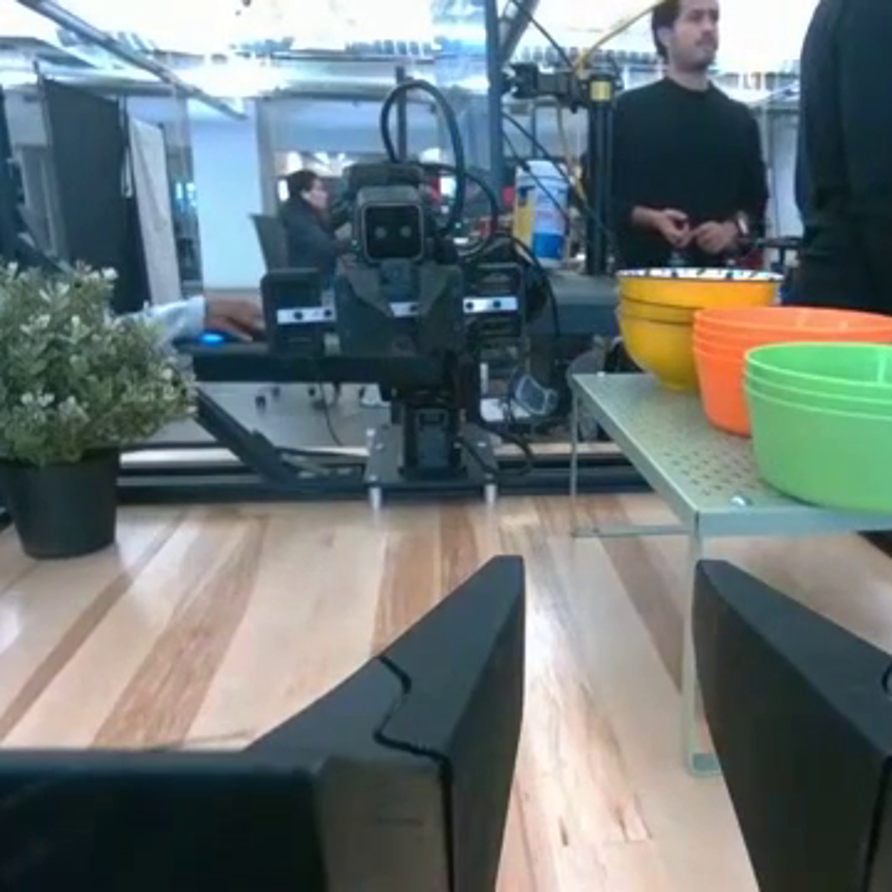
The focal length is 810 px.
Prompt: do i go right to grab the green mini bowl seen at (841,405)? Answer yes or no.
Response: yes

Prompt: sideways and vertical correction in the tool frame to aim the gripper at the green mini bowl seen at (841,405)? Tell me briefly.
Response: Move 12 centimetres to the right and 4 centimetres down.

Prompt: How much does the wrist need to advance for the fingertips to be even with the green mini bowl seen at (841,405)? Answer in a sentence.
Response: The gripper's remaining advance to be level with the green mini bowl seen at (841,405) is 22 centimetres.

